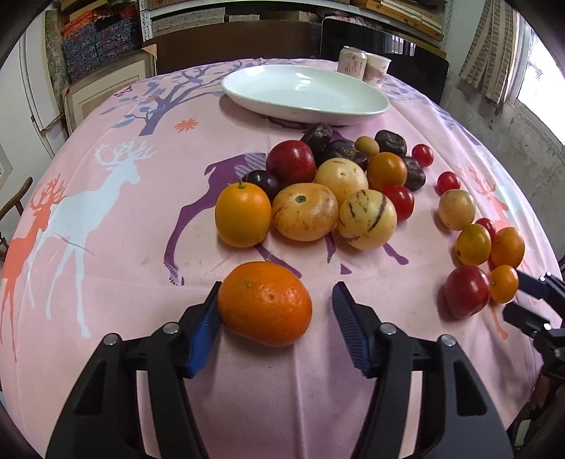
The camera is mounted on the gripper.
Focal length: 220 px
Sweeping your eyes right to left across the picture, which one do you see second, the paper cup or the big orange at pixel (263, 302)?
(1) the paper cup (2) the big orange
2

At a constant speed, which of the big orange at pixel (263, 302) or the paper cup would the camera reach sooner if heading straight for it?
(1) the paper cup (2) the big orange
2

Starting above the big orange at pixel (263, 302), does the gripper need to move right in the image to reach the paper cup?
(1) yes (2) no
1

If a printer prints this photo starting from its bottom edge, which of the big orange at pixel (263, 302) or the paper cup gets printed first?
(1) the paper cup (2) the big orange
2

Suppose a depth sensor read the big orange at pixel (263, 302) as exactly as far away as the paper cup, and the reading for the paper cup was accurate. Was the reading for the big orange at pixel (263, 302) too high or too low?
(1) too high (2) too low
1

